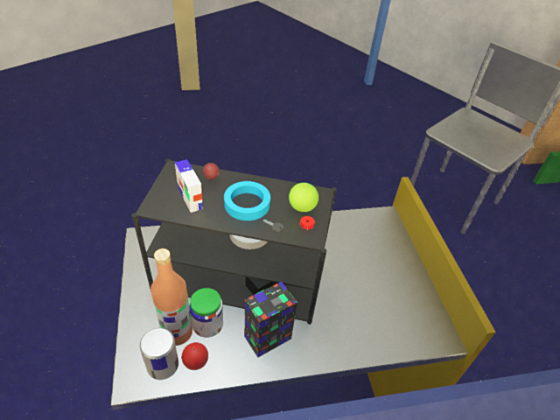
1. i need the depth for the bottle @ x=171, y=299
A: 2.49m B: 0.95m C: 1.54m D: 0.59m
B
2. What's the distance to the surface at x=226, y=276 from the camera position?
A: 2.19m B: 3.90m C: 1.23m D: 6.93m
C
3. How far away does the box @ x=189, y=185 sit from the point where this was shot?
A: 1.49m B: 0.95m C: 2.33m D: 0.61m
B
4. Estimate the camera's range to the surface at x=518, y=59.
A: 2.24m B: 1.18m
A
